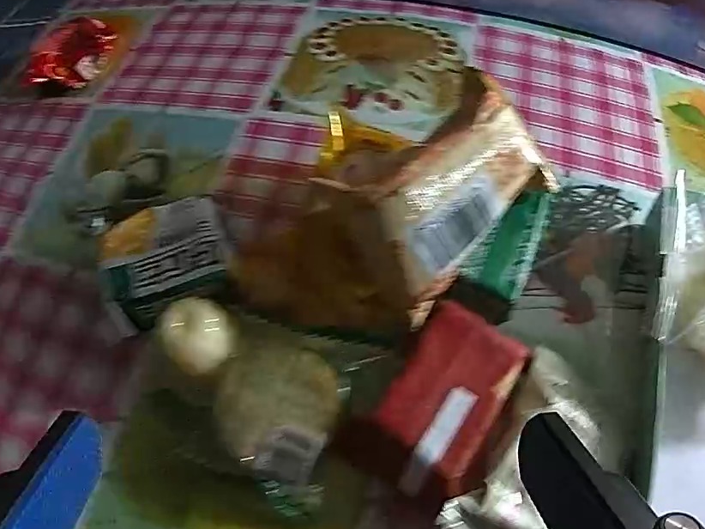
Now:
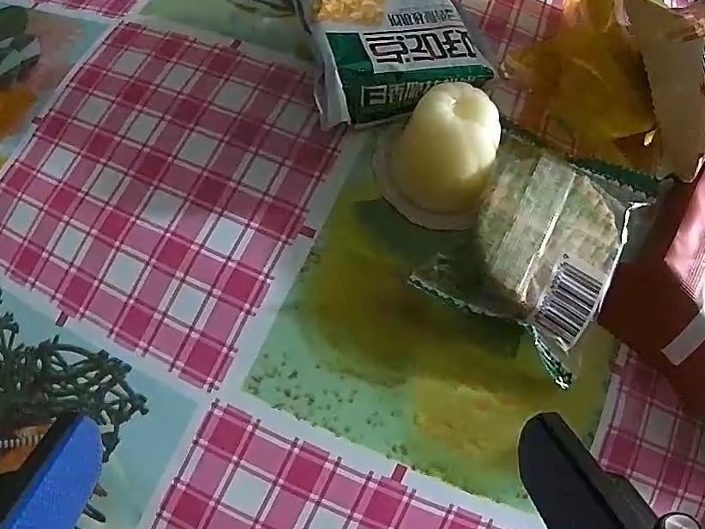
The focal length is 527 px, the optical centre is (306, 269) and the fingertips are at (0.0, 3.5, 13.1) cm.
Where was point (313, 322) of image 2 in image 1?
[123, 484]
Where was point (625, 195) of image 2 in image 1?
[356, 354]
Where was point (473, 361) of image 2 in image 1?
[236, 506]
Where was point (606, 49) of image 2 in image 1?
[320, 228]
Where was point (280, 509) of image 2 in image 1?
out of view
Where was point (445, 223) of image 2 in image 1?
[212, 402]
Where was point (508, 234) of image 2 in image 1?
[233, 413]
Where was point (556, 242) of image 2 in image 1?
[275, 413]
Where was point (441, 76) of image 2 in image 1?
[188, 289]
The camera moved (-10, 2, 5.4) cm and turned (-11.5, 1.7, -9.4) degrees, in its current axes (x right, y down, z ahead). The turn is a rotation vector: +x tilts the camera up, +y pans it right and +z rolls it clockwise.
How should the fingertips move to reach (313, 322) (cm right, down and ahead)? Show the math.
Match in image 1: (123, 484)
Lens distortion: too large to triangulate
Depth by eye ≈ 16.6 cm
Right of the camera = (x - centre x) × depth / focal length = (313 - 306) × 16.6 / 527 = 0.2 cm
Down from the camera = (y - centre y) × depth / focal length = (322 - 269) × 16.6 / 527 = 1.7 cm
Offset = (right, down, depth) - fingertips = (0.2, 1.7, 16.6) - (0.0, 3.5, 13.1) = (0.2, -1.8, 3.5) cm
Between the fingers? no
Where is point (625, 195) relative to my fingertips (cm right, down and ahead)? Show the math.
Match in image 1: (356, 354)
Lens distortion: too large to triangulate
Depth by eye ≈ 15.7 cm
Right of the camera ≈ 11.0 cm
Down from the camera ≈ -2.6 cm
Offset = (right, down, depth) - fingertips = (11.0, -2.6, 15.7) - (0.0, 3.5, 13.1) = (11.0, -6.1, 2.6) cm
Between the fingers? no
